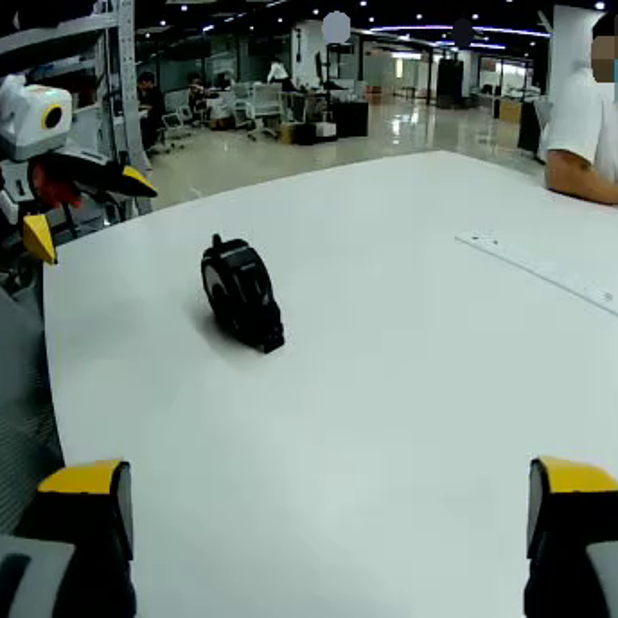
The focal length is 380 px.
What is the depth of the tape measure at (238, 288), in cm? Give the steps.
True size ~ 11.0 cm
Opposite edges: (222, 239), (259, 350)
Apparent size = sqrt((259 - 222)**2 + (350 - 239)**2) = 117 px
Depth = focal length * true size / apparent size = 380 * 11.0 / 117 = 35.7 cm
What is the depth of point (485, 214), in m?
0.655
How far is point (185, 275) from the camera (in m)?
0.468
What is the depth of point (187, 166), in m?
3.669
